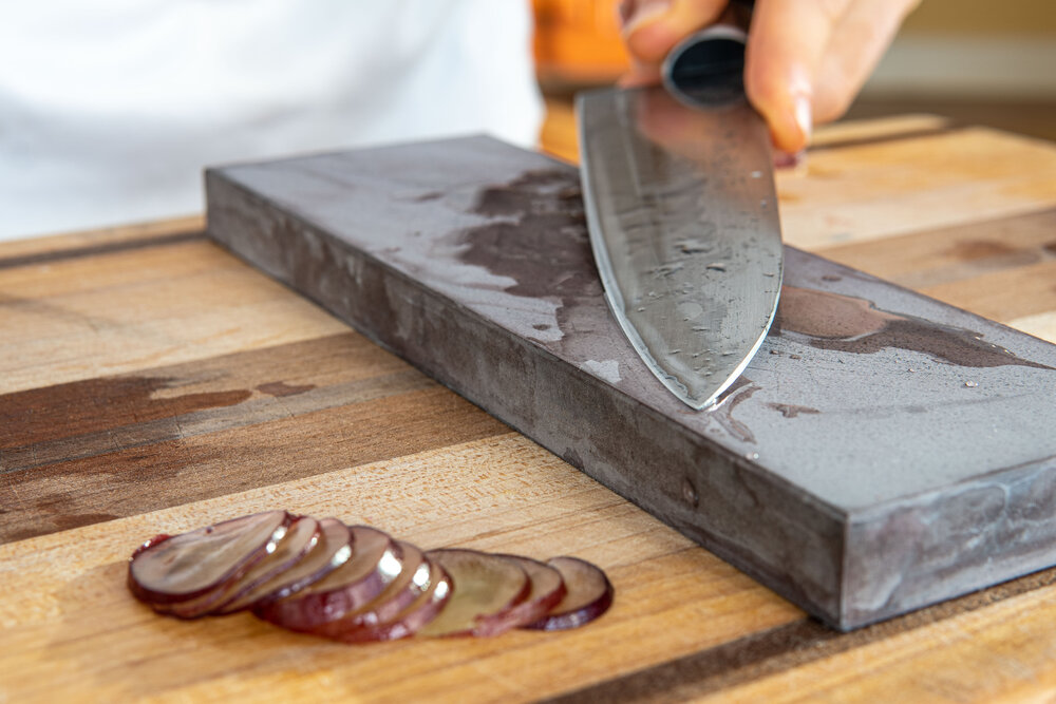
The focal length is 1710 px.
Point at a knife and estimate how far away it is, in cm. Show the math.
Pixel: (684, 215)
Endpoints: (675, 51), (700, 408)
Apparent size = sqrt((700 - 675)**2 + (408 - 51)**2) = 358 px
Physical size ~ 8.5 cm
Depth = focal length * physical size / apparent size = 1710 * 8.5 / 358 = 40.6 cm
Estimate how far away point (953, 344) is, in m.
0.344
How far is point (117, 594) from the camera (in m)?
0.310
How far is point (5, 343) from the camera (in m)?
0.406
